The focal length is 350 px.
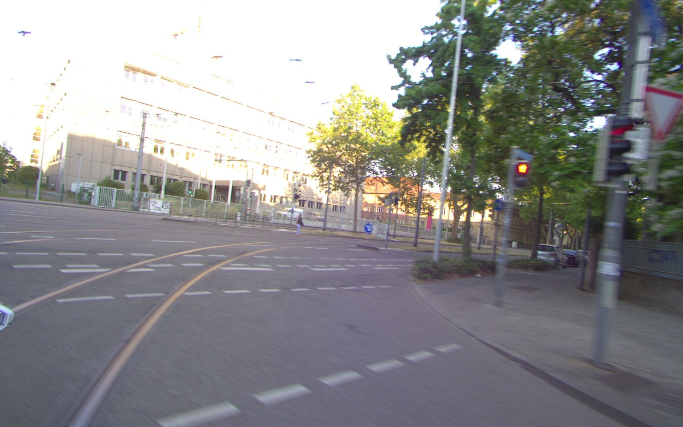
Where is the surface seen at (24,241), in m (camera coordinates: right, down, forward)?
(-8.72, 0.49, 9.62)

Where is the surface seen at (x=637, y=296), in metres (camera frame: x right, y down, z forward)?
(8.56, 2.06, 10.22)

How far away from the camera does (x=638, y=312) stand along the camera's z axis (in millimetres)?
8875

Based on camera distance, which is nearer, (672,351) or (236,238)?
(672,351)

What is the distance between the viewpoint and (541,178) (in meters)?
11.6

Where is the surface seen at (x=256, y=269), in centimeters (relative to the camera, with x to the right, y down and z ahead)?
(-237, 121, 959)

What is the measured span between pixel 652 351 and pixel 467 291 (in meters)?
4.50

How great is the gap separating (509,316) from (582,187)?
5.37 metres

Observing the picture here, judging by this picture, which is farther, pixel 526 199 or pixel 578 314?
pixel 526 199

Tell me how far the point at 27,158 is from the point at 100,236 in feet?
274

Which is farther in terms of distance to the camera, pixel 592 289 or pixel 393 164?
pixel 393 164

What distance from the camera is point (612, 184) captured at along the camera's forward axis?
4418 millimetres

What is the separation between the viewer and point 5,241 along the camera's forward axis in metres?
9.27

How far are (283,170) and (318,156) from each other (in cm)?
3713

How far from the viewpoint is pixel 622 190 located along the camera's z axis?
4.54 m

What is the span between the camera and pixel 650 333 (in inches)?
261

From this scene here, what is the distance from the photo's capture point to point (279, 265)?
11.0 metres

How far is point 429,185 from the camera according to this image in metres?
43.8

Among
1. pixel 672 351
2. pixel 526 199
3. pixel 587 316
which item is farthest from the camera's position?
pixel 526 199

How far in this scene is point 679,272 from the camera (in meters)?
9.08

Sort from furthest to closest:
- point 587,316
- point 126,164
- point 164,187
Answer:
point 126,164
point 164,187
point 587,316

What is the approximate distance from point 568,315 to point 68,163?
5652cm

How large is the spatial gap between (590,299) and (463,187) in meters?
5.92
